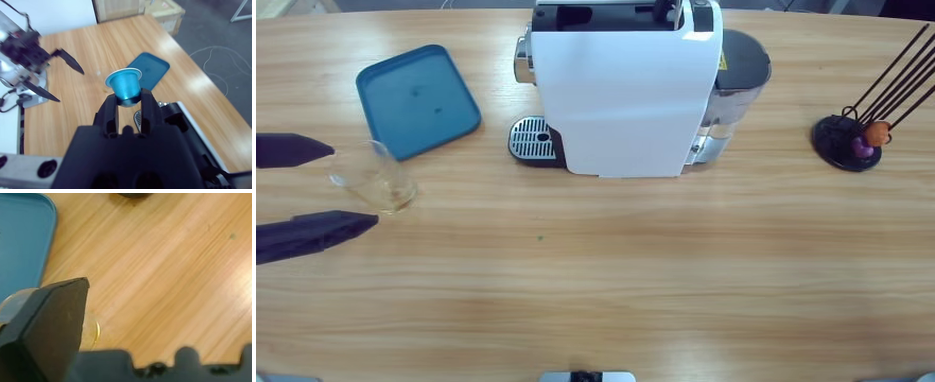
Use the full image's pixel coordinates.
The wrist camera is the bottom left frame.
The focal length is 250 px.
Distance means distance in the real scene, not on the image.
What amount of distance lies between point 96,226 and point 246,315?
221 mm

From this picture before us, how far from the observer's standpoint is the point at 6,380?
3.11 inches

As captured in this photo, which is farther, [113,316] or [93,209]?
[93,209]

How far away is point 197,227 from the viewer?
313 millimetres

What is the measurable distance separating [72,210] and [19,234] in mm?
74

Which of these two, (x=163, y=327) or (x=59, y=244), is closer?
(x=163, y=327)

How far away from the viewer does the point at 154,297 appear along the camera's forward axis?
0.31m

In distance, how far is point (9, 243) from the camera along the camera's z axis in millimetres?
362

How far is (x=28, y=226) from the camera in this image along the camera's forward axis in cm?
36.1

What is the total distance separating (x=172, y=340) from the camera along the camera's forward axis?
0.29m

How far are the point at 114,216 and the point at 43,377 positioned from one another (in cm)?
28.2

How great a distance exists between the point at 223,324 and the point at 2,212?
321 millimetres

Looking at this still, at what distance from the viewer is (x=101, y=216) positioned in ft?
1.13

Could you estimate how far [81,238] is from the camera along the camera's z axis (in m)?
0.34

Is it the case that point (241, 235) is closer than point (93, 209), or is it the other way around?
point (241, 235)

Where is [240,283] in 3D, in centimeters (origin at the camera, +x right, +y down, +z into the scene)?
(13.9, -0.5, 28.5)

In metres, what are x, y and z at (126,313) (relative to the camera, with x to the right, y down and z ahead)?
(0.001, 0.032, 0.310)
